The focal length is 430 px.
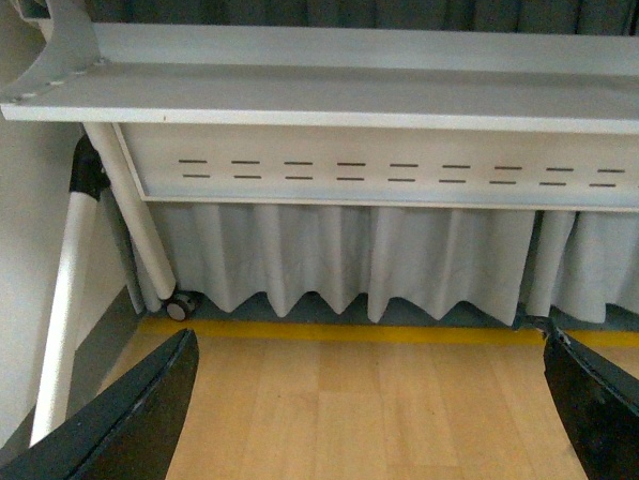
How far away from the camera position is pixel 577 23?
2.267ft

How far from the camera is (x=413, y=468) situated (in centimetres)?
66.8

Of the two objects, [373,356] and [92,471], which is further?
[373,356]

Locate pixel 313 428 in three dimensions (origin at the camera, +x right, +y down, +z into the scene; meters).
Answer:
(-0.011, 0.321, 0.726)

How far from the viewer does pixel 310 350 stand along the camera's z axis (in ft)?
2.788

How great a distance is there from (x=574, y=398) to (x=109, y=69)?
0.748 m

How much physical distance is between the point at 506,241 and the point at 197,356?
31.82 inches

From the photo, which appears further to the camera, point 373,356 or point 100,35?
point 373,356

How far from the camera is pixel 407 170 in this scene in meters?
0.743

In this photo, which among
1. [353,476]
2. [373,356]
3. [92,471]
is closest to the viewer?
[92,471]

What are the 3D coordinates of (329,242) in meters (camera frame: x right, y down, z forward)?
(0.019, 0.005, 0.850)

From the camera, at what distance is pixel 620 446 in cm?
7.5

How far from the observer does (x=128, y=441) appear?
0.071 m

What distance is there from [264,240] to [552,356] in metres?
0.759

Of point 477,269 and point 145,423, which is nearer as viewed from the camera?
point 145,423

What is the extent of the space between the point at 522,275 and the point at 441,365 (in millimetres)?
246

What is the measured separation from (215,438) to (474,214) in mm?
623

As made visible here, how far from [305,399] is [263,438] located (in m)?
0.102

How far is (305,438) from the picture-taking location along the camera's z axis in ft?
2.332

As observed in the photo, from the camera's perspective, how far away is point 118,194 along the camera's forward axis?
0.745 meters

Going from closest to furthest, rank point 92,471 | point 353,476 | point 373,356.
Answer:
point 92,471, point 353,476, point 373,356

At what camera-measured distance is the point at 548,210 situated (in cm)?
78.4

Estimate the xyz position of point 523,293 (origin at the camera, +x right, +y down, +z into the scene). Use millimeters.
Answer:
(437, 113, 903)
